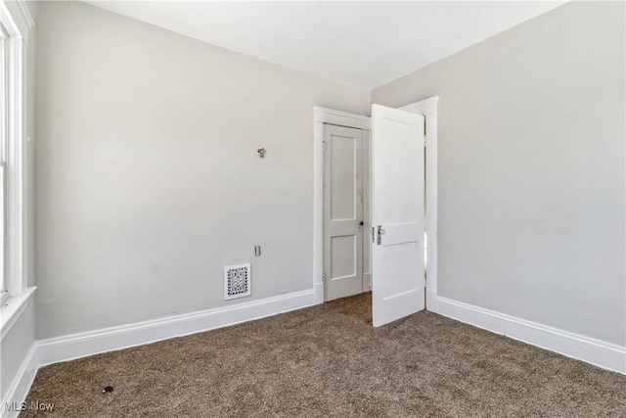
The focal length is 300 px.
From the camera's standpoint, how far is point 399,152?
2992 mm

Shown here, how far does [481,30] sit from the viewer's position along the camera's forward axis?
8.50 feet

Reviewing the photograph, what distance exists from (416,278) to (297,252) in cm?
129

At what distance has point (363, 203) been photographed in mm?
3873

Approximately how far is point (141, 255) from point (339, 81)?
283 cm

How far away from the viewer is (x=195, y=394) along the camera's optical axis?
1.85 metres

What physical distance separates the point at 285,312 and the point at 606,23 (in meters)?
3.51

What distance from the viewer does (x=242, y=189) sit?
2.98m

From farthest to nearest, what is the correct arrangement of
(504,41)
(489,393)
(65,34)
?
(504,41) > (65,34) > (489,393)

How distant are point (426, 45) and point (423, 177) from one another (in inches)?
49.5

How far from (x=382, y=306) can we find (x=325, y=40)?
2.51 metres

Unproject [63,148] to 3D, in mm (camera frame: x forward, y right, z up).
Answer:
(2213, -1835, 445)

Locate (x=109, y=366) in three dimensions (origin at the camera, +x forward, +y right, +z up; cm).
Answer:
(215, -145, -112)

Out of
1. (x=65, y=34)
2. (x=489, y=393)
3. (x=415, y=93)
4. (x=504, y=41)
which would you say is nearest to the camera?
(x=489, y=393)

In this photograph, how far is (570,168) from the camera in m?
2.25

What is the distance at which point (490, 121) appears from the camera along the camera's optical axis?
8.91 feet

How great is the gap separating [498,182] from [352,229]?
5.48ft

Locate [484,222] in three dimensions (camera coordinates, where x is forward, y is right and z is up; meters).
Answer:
(2.77, 1.58, -0.13)

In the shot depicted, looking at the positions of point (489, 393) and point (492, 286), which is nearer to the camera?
point (489, 393)

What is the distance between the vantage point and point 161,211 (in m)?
2.57

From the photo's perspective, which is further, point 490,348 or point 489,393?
point 490,348

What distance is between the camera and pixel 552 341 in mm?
2342
